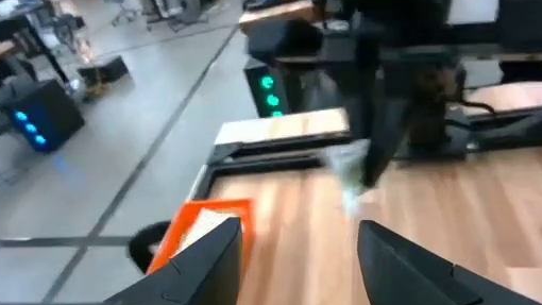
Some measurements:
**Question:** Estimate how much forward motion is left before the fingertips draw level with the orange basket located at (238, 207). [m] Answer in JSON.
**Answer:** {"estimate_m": 0.342}

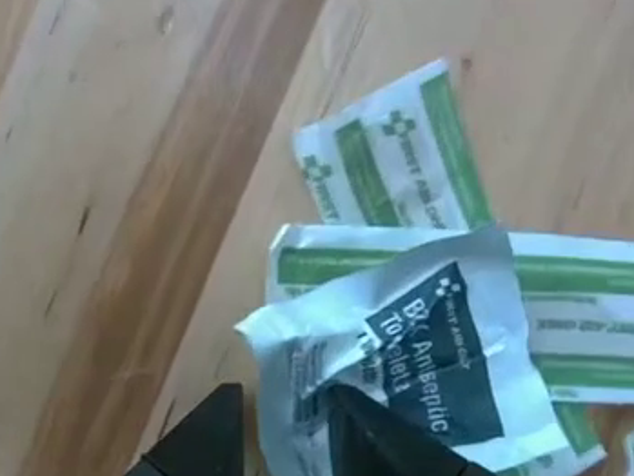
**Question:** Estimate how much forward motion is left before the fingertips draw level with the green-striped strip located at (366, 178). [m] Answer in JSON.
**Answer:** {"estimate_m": 0.014}

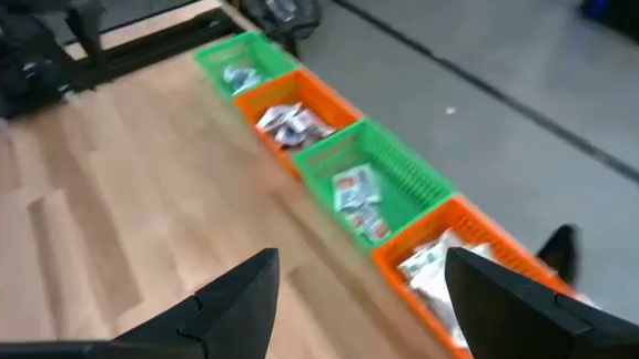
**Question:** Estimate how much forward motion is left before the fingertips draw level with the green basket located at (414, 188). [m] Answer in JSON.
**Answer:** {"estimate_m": 0.298}

